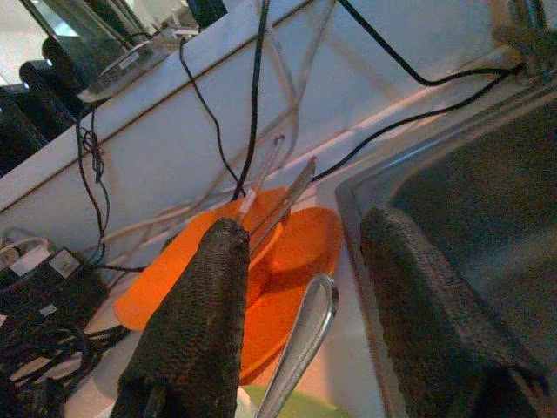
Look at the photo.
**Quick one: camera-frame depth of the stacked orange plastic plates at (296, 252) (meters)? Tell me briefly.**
Somewhere near 0.336 m.

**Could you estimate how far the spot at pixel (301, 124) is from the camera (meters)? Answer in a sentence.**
The spot at pixel (301, 124) sits about 0.450 m away.

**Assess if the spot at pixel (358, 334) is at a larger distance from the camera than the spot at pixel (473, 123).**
nope

